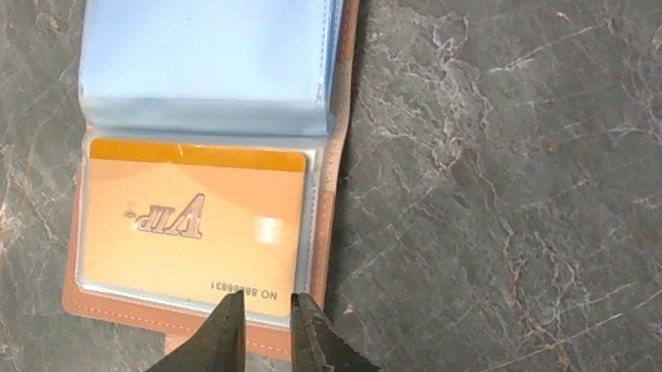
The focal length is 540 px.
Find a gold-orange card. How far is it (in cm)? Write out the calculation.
Position in the image: (191, 206)
Edge pixels: (181, 301), (198, 146)
Size in the image = √((198 - 181)² + (301 - 146)²) = 156 px
Actual size ≈ 5.5 cm
Distance from the camera = focal length × actual size / size in the image = 540 × 5.5 / 156 = 19.0 cm
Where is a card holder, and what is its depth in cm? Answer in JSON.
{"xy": [214, 13], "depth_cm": 17.4}
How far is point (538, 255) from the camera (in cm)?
16.0
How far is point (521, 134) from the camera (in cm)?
15.9
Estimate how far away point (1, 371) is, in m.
0.244
